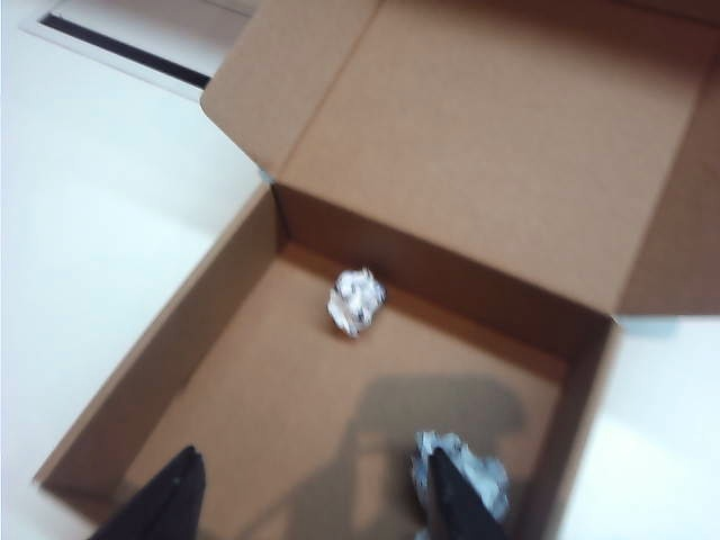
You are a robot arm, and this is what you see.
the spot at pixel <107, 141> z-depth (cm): 39.5
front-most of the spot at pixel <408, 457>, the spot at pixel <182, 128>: spot at pixel <408, 457>
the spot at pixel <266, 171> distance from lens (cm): 29.7
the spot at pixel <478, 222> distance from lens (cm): 27.6
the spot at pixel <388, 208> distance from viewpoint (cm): 28.3
